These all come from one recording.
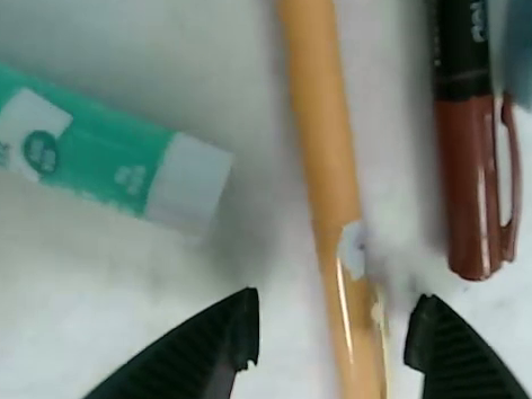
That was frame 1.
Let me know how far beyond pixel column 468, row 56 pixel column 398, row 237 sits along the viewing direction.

around 1.0 inches

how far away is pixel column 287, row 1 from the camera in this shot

around 4.4 inches

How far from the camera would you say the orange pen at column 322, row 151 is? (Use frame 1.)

around 4.8 inches

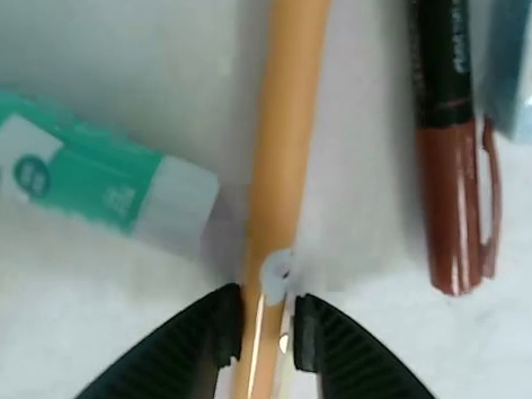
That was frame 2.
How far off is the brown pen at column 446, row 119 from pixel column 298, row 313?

around 2.3 inches

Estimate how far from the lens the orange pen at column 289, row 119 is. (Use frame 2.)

around 4.7 inches

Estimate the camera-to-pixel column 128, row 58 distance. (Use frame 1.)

around 4.8 inches

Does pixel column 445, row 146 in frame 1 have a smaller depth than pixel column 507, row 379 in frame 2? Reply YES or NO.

YES

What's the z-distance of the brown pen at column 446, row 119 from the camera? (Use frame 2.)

around 4.7 inches

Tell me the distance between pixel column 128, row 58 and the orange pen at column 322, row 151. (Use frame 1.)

around 2.0 inches

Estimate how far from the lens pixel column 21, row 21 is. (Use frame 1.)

around 4.7 inches

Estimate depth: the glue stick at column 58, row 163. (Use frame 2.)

around 4.3 inches

